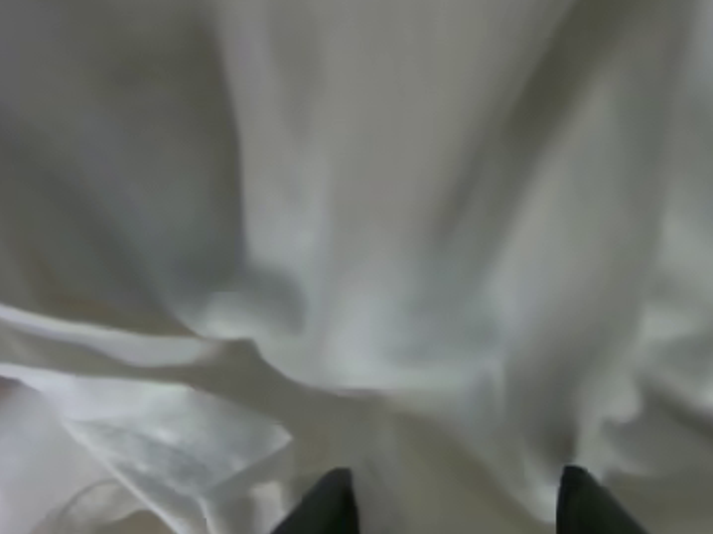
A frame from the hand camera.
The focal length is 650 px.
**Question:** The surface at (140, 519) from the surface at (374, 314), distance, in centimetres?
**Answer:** ~10.7 centimetres

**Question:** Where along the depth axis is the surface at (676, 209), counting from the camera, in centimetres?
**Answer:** ~9.1 centimetres

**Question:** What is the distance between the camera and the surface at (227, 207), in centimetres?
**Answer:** ~12.5 centimetres

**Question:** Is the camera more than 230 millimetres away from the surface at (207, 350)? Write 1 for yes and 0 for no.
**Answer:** 0

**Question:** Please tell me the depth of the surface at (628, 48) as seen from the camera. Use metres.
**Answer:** ~0.083 metres

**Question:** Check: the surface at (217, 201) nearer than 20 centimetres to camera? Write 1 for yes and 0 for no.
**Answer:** 1

